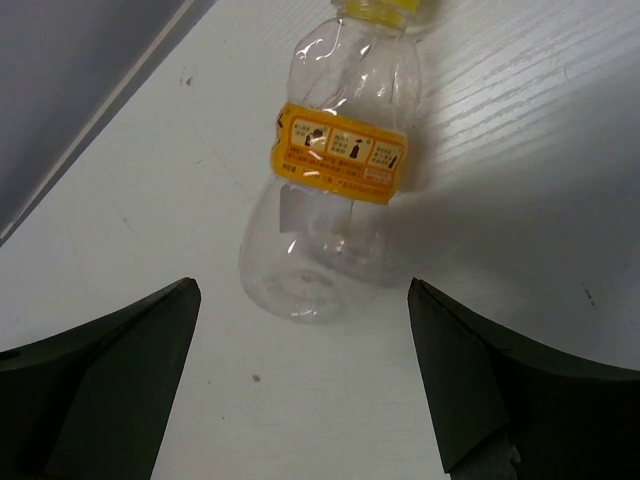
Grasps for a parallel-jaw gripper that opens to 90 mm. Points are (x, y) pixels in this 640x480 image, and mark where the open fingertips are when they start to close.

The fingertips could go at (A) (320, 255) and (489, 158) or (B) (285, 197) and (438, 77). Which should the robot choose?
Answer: B

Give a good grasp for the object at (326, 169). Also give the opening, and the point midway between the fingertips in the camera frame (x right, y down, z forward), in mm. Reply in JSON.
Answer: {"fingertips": [[339, 203], [369, 86]], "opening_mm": 52, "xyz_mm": [14, -42, 170]}

